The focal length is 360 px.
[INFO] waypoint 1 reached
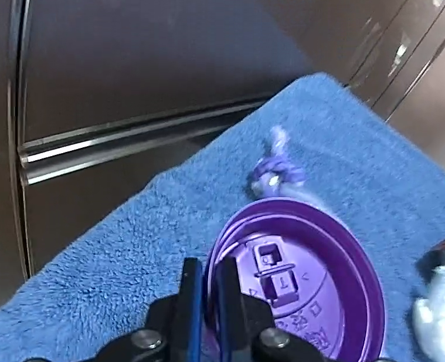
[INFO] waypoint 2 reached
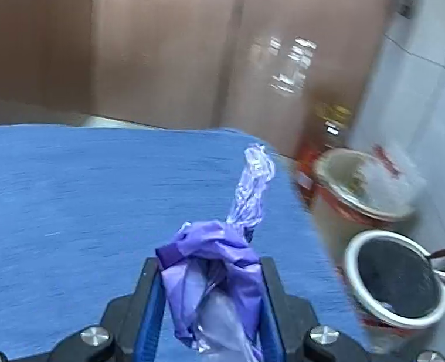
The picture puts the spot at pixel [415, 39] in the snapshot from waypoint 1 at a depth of 70.1 cm.
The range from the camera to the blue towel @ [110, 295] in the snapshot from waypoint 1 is 18.2 cm.
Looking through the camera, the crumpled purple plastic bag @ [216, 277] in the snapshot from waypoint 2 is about 10.6 cm away.
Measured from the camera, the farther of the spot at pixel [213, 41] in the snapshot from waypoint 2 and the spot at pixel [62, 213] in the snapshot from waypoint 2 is the spot at pixel [213, 41] in the snapshot from waypoint 2.
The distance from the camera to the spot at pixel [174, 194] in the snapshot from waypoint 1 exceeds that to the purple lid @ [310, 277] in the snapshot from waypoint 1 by 10.2 cm.
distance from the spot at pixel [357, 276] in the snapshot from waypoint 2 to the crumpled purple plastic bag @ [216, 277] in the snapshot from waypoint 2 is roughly 60.3 cm
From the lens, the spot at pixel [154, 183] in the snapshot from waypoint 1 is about 24.4 cm away.
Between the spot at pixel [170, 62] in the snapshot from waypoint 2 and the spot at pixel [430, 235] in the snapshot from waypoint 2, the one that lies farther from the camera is the spot at pixel [170, 62] in the snapshot from waypoint 2.
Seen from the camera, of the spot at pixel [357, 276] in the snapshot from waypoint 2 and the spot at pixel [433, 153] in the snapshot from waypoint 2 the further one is the spot at pixel [433, 153] in the snapshot from waypoint 2.
